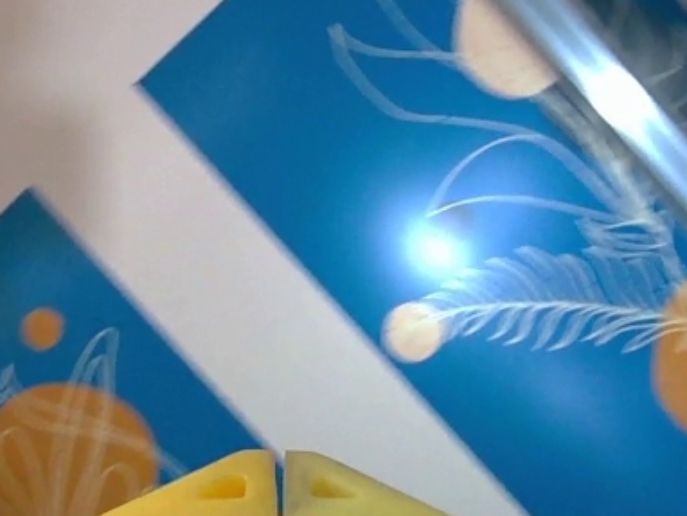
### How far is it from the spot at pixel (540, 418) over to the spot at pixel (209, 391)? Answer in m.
Approx. 0.278 m.

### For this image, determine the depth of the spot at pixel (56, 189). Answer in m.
Approx. 0.574 m.

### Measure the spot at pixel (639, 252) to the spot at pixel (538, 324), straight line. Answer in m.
Approx. 0.100 m.

